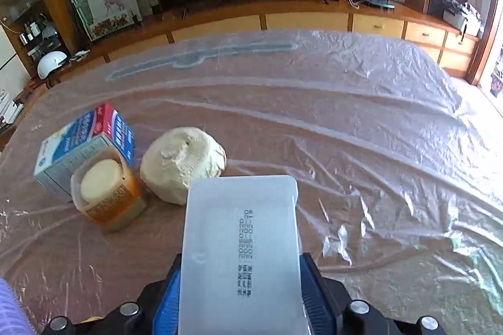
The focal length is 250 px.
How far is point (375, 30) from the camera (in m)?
1.24
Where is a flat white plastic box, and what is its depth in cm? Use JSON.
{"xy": [243, 261], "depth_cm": 10.5}
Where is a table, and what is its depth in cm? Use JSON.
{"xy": [379, 131], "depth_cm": 17.6}
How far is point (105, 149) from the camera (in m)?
0.16
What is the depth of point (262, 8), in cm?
116.3
